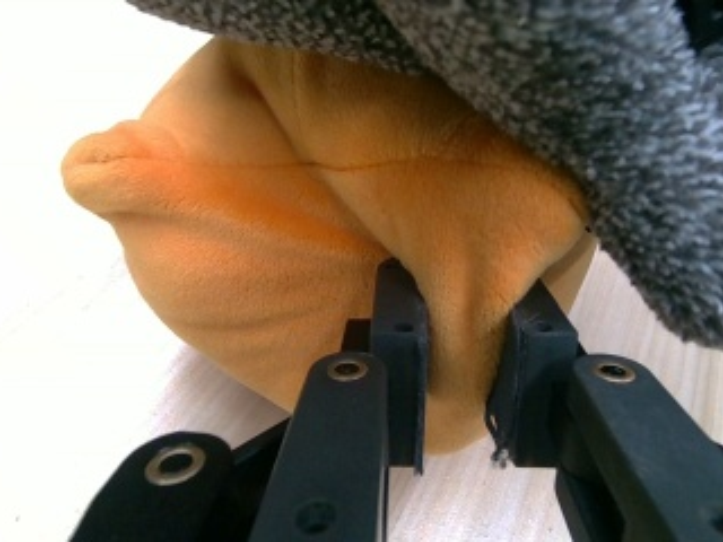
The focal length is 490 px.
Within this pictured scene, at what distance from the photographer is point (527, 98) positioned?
69 mm

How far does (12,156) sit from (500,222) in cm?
20.9

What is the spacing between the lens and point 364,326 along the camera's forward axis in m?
0.09

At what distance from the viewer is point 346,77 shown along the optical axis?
86 mm

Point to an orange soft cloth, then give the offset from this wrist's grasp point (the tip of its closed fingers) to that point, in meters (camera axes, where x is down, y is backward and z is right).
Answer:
(269, 249), offset (-0.012, 0.014, -0.038)

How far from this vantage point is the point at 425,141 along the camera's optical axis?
0.08 meters

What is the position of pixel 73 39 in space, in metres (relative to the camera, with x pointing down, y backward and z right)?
(-0.119, -0.266, -0.147)

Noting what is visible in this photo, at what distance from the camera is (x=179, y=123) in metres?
0.10

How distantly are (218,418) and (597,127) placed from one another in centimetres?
13.3

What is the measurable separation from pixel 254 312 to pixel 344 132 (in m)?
0.04

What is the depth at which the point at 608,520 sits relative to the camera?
0.06 meters

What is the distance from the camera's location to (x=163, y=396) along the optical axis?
6.16 inches

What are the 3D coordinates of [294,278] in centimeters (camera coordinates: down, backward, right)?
(0.2, -10.0, -1.3)

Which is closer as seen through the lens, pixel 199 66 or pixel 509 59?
pixel 509 59

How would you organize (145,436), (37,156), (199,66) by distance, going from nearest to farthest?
(199,66) → (145,436) → (37,156)

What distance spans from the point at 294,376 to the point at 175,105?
6.1 centimetres

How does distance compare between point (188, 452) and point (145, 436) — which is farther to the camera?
point (145, 436)

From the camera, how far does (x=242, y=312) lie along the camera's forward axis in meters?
0.10
